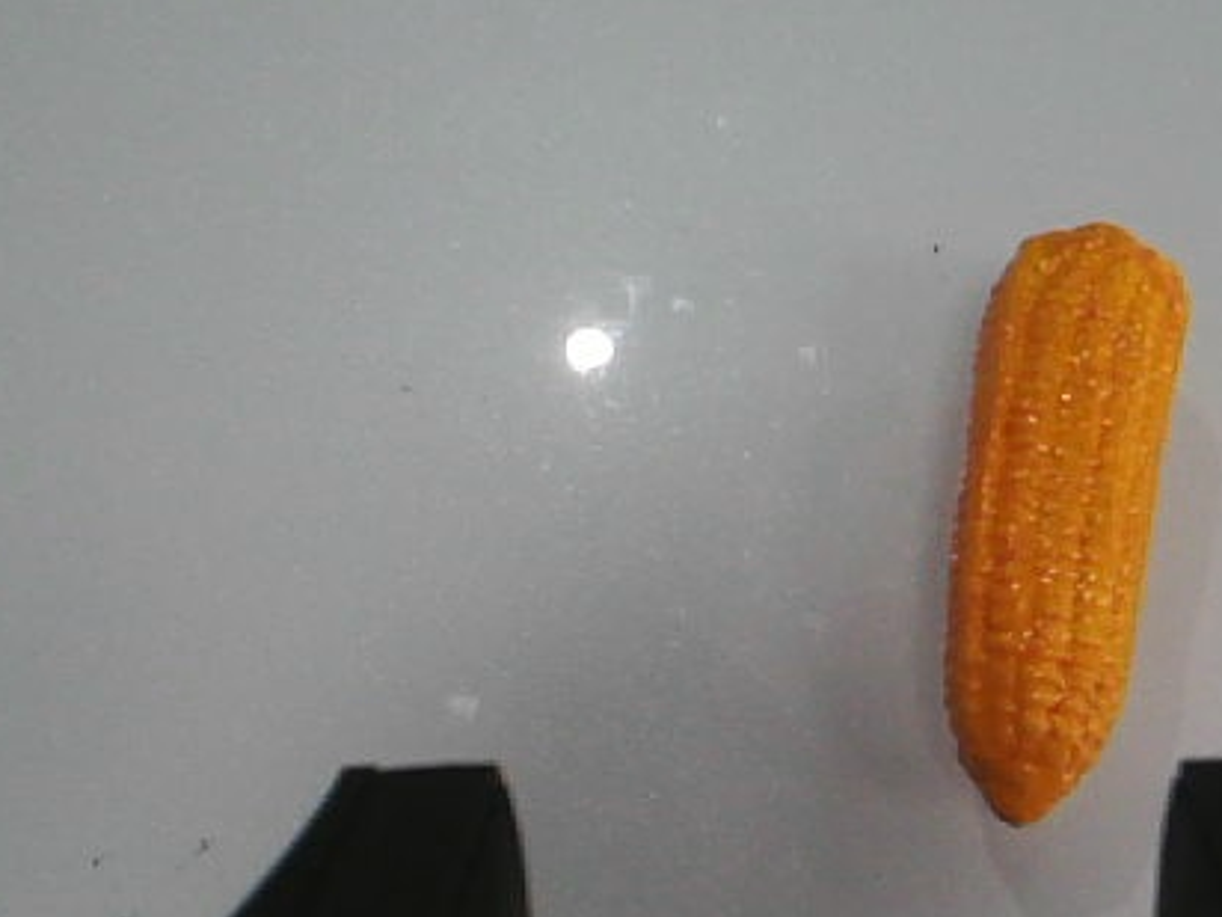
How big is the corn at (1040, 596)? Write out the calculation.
Actual size ≈ 13.4 cm
Edge pixels: (1004, 818), (1101, 224)
Apparent size = √((1101 - 1004)² + (818 - 224)²) = 602 px
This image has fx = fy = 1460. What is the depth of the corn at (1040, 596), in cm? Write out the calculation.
Depth = focal length × actual size / apparent size = 1460 × 13.4 / 602 = 32.5 cm
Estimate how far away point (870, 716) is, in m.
0.327
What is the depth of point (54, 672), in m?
0.341
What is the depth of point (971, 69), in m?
0.405
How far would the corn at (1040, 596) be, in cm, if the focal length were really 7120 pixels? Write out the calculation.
Depth = focal length × actual size / apparent size = 7120 × 13.4 / 602 = 158.5 cm
